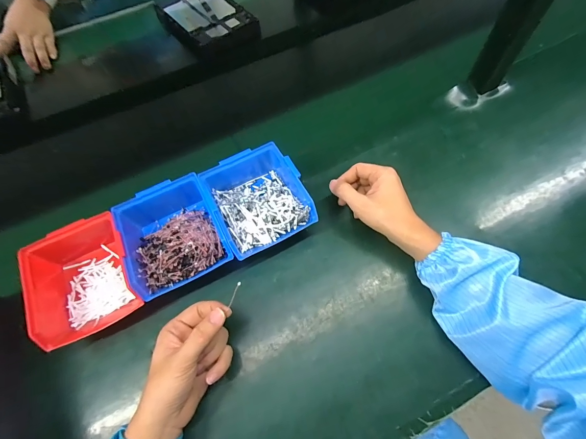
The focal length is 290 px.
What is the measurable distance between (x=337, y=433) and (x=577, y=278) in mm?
368

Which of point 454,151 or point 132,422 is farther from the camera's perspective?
point 454,151

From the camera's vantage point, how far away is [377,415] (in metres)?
0.327

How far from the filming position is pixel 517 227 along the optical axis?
1.372 ft

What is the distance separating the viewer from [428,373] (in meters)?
0.343

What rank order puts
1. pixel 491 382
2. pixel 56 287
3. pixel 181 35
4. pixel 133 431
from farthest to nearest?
pixel 181 35
pixel 56 287
pixel 491 382
pixel 133 431

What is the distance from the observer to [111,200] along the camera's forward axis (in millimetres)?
826

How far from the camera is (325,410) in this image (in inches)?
13.26

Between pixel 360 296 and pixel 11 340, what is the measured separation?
426 millimetres

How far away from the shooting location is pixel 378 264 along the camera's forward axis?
40.9 centimetres

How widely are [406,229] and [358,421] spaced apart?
0.228 meters

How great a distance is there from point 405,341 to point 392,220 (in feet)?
0.501

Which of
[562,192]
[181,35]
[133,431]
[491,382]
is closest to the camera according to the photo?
[133,431]

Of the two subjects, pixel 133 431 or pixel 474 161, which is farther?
pixel 474 161

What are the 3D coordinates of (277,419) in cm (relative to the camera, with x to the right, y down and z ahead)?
(-1.7, 23.1, 33.2)

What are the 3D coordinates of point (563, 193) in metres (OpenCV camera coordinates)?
(0.409, -0.039, 0.435)

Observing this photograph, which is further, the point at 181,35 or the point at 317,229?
the point at 181,35

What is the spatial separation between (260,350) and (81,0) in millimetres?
984

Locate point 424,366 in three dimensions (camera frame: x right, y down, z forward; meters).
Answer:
(0.158, 0.177, 0.347)

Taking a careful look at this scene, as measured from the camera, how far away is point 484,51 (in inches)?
18.75

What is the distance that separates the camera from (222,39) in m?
0.626

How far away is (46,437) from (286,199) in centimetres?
38.2

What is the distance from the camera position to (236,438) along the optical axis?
12.61 inches
